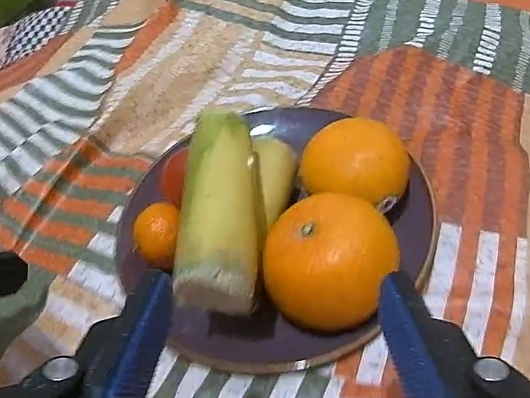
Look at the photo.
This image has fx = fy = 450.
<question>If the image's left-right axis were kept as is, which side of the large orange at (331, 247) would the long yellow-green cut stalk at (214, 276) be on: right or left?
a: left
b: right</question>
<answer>a: left</answer>
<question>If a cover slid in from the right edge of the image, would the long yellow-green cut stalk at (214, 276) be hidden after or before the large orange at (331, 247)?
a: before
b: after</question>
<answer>b: after</answer>
